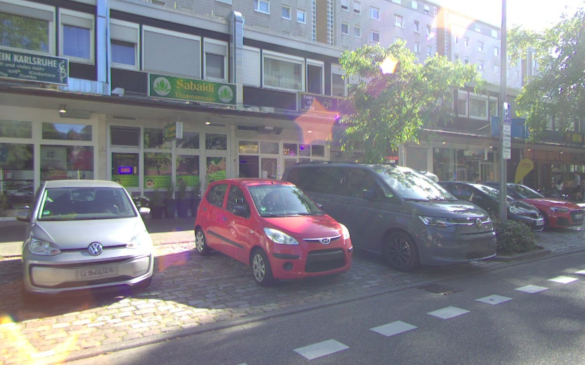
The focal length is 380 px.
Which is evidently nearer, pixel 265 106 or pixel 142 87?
pixel 142 87

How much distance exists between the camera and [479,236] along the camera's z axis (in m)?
6.82

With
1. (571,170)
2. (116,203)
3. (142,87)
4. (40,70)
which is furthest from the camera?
(571,170)

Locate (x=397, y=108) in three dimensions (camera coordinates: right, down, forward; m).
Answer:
(2.77, -1.90, 10.41)

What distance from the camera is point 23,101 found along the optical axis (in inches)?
408

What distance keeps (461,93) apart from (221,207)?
2094cm

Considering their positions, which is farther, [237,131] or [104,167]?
[237,131]

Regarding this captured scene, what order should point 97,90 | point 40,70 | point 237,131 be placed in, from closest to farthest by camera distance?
point 40,70 < point 97,90 < point 237,131

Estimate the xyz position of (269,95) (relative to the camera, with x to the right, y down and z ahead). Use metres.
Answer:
(-0.96, -3.50, 15.82)

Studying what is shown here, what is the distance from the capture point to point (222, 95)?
484 inches

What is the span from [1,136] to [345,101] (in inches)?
387

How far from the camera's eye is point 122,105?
11205 mm

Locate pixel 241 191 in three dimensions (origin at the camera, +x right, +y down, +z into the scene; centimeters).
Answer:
(-85, 15, 638)

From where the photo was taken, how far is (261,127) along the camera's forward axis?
15260 millimetres

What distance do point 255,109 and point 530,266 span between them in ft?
28.6

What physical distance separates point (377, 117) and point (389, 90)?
4.99 feet

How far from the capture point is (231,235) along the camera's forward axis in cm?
633

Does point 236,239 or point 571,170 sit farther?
point 571,170

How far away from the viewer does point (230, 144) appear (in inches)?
579

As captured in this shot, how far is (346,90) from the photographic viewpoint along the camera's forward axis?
374 inches

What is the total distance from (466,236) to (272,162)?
399 inches

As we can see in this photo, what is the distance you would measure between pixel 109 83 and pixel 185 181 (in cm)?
408

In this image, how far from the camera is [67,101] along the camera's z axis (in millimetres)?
10437
